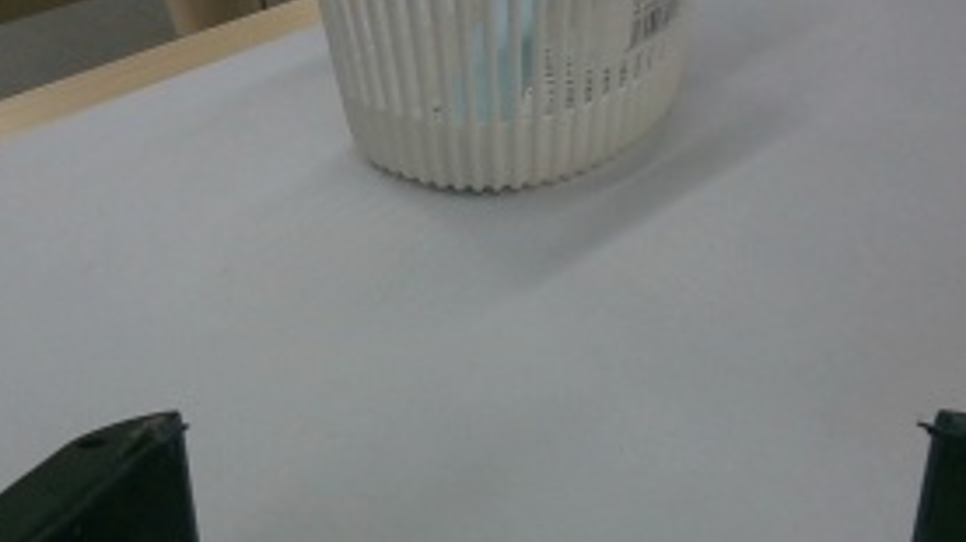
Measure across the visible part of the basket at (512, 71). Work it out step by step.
True size ≈ 13.1 cm
Opposite edges: (337, 78), (680, 78)
Size in pixels = 680 - 337 = 343 px
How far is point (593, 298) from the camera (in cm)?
25.1
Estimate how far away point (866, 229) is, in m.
0.271
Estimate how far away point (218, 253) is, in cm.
27.5
